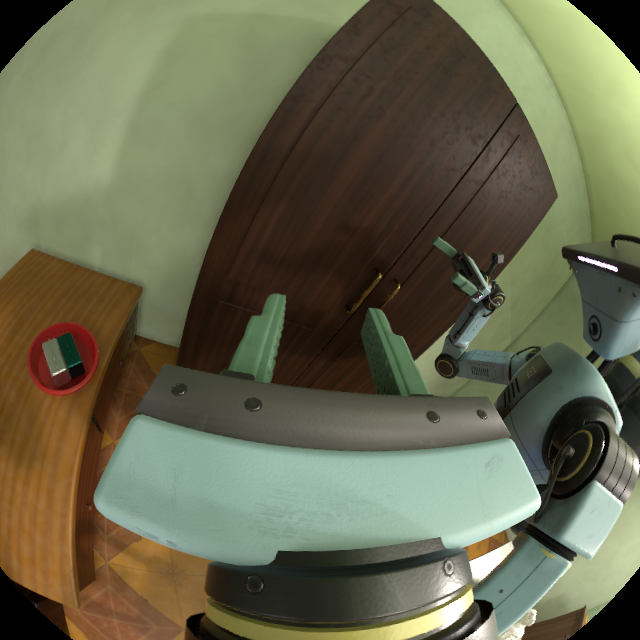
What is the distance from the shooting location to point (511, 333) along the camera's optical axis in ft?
7.031

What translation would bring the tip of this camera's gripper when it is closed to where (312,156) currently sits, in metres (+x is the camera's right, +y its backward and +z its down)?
(-0.019, -0.290, -0.348)

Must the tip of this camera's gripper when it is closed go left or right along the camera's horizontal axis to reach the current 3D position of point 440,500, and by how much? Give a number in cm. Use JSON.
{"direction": "right", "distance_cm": 2.3}

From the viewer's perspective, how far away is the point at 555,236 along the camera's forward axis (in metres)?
1.291

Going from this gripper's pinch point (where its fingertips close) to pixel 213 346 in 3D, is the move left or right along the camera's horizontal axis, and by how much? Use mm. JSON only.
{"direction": "left", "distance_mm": 362}

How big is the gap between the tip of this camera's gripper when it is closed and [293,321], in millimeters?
622

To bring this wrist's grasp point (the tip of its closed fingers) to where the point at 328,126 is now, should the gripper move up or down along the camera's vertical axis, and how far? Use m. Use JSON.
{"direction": "up", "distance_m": 0.404}

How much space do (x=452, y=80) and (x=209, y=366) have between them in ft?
3.830

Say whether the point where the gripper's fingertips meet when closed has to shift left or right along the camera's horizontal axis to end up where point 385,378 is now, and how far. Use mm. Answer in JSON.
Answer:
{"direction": "right", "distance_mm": 26}

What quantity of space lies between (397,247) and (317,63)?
524mm

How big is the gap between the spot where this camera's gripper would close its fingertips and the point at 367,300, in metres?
0.637

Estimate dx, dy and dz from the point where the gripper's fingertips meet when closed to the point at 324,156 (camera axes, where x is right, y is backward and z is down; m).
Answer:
(0.007, -0.294, -0.351)

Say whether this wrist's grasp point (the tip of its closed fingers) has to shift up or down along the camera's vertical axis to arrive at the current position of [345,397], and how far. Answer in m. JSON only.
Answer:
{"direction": "down", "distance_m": 0.025}

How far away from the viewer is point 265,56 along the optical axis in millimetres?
482

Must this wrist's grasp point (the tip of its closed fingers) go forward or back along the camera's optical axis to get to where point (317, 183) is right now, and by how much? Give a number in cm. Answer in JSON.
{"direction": "forward", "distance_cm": 33.5}

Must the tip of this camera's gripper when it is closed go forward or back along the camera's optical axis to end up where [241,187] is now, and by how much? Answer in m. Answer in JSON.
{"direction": "forward", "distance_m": 0.311}

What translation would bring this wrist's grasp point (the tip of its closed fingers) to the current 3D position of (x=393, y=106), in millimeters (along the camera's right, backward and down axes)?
(160, -223, -470)

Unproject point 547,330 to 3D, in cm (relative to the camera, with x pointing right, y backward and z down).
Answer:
(259.1, -191.6, 12.0)

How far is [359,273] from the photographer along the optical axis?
2.241 ft

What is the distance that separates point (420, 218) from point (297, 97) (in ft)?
1.454
